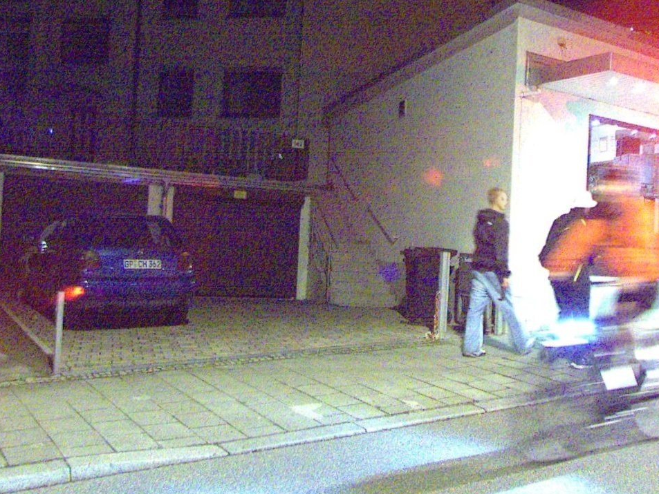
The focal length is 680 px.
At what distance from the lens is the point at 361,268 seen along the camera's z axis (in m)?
12.9

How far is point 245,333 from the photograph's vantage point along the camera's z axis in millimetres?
8012

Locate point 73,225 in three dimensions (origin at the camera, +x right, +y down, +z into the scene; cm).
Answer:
(-298, -24, 772)

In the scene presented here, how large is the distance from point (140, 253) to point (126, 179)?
4780 millimetres

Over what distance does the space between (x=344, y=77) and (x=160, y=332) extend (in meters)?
11.0

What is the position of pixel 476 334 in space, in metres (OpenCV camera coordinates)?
(1.61, 0.92, 7.69)

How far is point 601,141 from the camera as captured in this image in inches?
572

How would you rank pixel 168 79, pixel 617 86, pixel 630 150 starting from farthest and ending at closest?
pixel 168 79
pixel 630 150
pixel 617 86

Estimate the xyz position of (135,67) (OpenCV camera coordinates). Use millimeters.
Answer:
(-5516, -4897, 18795)

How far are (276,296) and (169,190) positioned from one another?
9.28 feet

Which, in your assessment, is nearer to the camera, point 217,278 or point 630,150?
point 630,150

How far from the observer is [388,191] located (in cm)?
1285

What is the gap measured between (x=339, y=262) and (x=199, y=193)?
2.98m

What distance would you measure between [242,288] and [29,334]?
20.8 feet

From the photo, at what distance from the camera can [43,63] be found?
18947mm

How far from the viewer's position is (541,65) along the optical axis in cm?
899

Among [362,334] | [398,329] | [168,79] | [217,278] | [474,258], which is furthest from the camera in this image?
[168,79]

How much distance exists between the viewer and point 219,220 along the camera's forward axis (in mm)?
13112

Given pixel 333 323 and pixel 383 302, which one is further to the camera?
pixel 383 302

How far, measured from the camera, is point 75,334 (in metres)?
7.57

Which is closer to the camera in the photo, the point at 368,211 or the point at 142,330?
the point at 142,330

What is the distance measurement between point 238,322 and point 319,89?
32.5 ft

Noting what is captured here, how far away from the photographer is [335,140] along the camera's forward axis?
16.0 m
